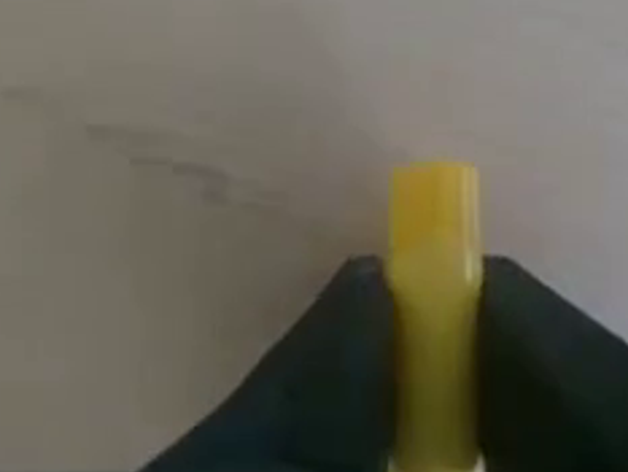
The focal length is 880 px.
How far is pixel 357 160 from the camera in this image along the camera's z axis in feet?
0.312

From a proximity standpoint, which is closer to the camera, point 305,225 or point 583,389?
point 583,389

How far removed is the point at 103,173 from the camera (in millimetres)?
92

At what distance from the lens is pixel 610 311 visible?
0.100 m

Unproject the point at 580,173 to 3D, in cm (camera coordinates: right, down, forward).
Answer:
(3.0, -0.7, 9.9)

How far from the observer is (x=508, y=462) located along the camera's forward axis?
0.289ft

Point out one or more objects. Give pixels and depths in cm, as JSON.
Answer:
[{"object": "yellow pencil", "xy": [432, 365], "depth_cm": 9.2}]

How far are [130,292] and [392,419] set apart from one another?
30 mm

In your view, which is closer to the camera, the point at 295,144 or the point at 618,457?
the point at 618,457

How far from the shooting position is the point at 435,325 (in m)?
0.091

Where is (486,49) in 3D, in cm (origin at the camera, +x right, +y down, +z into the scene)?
(1.9, -2.1, 9.6)

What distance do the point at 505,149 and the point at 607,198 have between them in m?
0.013

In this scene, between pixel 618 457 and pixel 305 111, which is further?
pixel 305 111

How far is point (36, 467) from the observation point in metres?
0.093

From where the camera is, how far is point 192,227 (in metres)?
0.093

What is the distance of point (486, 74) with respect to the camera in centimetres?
9.6

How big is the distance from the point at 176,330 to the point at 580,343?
0.041 metres
